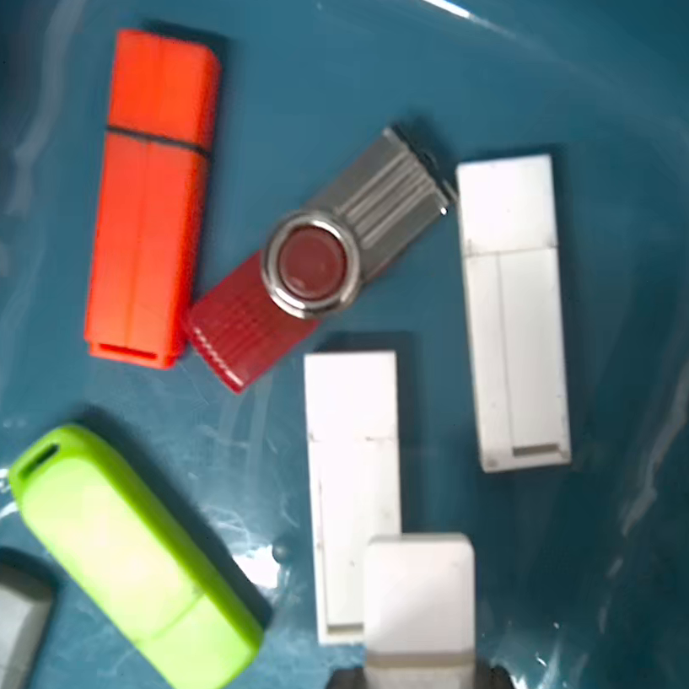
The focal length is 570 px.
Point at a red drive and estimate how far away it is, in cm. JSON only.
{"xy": [167, 73], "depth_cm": 10.0}
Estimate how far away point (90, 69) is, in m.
0.105
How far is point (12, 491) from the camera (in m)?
0.115
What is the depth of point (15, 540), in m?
0.117
